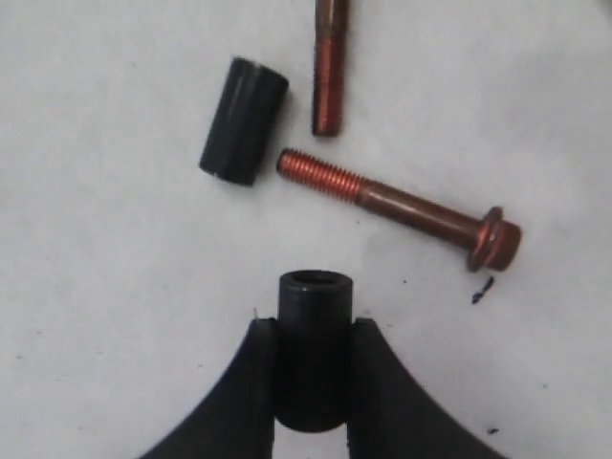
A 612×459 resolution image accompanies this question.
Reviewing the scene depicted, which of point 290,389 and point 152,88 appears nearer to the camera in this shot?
point 290,389

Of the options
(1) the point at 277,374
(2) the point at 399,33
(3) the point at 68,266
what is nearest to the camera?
(1) the point at 277,374

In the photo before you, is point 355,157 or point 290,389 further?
point 355,157

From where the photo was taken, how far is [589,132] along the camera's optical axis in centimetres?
13.3

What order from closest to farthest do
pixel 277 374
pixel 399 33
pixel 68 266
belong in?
pixel 277 374 < pixel 399 33 < pixel 68 266

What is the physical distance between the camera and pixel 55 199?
15.3cm

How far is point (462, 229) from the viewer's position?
0.130m

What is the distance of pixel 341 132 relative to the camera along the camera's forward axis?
0.459 ft

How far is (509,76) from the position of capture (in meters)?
0.133

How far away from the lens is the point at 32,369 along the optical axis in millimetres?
163

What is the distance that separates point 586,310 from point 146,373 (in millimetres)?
142

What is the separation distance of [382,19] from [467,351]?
10.4 cm

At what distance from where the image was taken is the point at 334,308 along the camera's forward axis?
102 millimetres

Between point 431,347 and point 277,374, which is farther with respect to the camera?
point 431,347

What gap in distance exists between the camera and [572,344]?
143 millimetres

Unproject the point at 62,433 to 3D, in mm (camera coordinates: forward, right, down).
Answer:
(166, -88, 80)

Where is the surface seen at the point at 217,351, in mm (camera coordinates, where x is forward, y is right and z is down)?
(155, -31, 48)

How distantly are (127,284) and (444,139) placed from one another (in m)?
0.111

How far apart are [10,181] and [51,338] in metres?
0.055

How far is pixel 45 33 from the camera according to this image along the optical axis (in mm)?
145

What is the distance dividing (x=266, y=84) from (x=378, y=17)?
3.8 cm

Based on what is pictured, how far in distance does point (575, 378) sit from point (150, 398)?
0.138 metres

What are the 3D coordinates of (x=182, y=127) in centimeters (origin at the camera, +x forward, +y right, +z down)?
(14.5, -4.0, -2.5)
